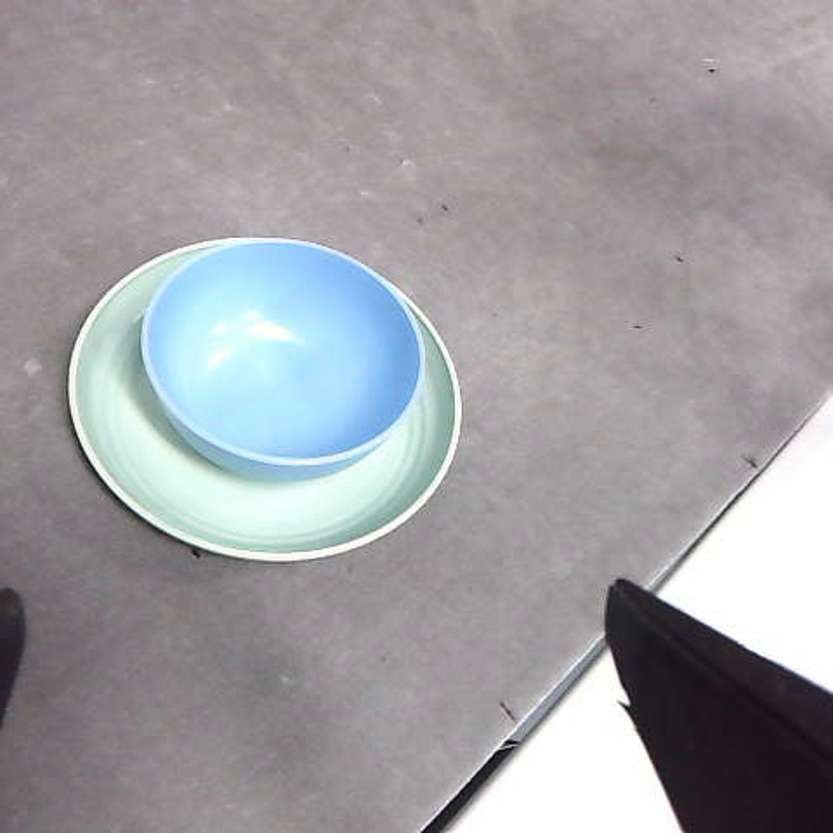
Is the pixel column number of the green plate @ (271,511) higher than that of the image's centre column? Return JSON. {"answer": "no"}
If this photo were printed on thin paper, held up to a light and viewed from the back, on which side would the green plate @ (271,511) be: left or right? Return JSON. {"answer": "right"}
